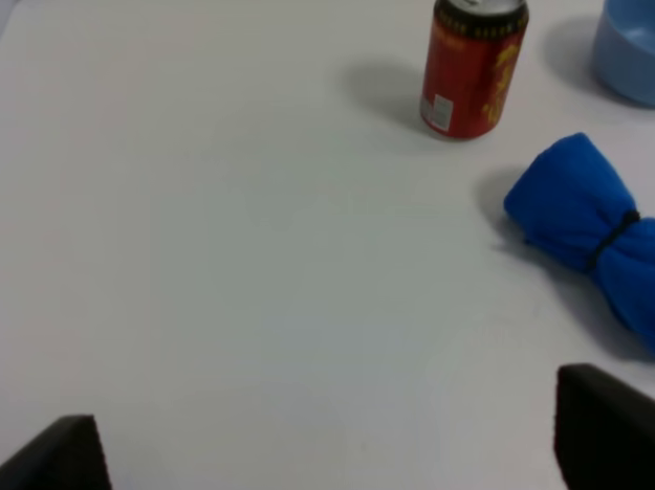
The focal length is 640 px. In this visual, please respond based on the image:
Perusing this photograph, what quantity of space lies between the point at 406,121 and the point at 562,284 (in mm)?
182

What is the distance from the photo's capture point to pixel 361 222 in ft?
1.493

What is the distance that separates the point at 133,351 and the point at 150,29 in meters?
0.333

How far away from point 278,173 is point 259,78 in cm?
11.4

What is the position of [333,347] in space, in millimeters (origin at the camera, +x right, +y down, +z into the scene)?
(4, 63, 394)

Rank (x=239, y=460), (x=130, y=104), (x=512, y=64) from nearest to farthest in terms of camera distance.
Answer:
(x=239, y=460), (x=512, y=64), (x=130, y=104)

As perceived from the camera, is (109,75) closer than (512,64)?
No

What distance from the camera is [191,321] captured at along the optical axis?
403 mm

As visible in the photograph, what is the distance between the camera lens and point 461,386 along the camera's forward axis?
380 millimetres

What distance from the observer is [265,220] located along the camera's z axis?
455 mm

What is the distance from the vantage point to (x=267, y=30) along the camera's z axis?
1.939 ft

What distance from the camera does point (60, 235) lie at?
443 mm

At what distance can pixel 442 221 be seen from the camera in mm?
457

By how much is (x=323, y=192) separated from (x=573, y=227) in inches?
6.87

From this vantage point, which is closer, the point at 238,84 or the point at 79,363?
the point at 79,363

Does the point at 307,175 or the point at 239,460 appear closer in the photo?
the point at 239,460

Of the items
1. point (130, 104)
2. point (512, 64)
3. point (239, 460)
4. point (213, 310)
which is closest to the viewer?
point (239, 460)

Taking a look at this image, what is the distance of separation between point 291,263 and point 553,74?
30.2cm

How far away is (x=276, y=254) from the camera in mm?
436

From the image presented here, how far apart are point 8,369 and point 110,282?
78 millimetres

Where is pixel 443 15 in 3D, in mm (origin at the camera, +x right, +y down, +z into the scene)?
(79, -157, 437)

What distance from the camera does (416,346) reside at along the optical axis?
1.299 ft

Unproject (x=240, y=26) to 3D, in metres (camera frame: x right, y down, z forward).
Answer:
(-0.081, -0.203, 0.595)
